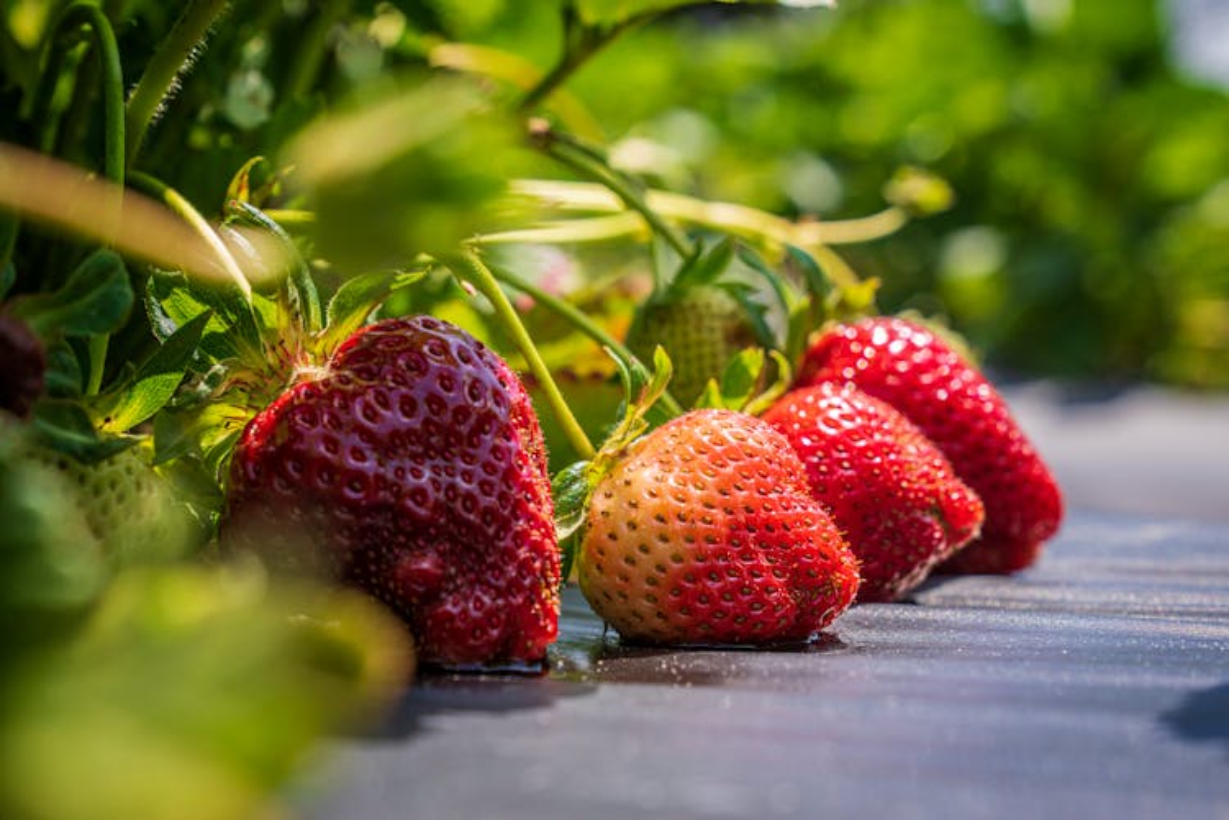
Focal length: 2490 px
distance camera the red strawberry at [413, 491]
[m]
0.291m

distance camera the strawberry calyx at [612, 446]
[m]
0.331m

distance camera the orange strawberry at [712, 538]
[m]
0.320m

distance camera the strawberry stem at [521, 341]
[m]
0.325m

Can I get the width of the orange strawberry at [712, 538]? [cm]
3.1cm

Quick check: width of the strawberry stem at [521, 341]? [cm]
0.2cm

